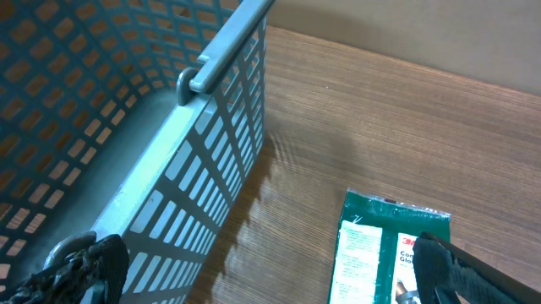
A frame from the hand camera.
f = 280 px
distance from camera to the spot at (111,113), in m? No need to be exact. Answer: About 0.42 metres
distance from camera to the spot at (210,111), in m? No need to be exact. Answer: About 0.20 metres
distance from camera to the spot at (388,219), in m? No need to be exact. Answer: About 0.37 metres
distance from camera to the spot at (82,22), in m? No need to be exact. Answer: About 0.33 metres
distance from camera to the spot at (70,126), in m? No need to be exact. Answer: About 0.37 metres
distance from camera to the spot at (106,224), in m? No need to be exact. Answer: About 0.12 metres
